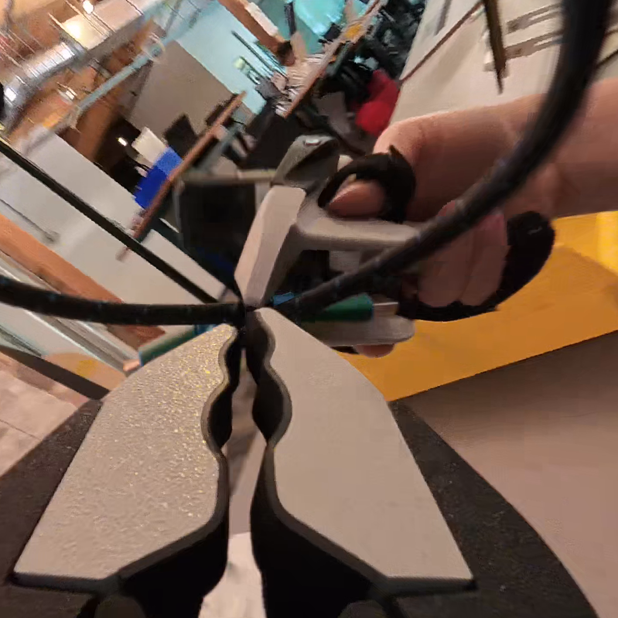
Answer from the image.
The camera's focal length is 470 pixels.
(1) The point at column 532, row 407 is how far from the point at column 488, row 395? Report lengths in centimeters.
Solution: 4.7 centimeters.
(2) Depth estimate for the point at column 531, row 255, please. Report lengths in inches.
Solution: 8.5 inches.
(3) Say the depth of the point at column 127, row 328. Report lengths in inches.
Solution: 121.0 inches.
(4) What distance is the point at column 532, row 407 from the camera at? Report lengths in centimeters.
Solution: 40.2 centimeters.
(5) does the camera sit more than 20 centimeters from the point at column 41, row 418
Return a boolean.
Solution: True
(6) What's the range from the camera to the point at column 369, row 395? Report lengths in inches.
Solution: 3.9 inches.
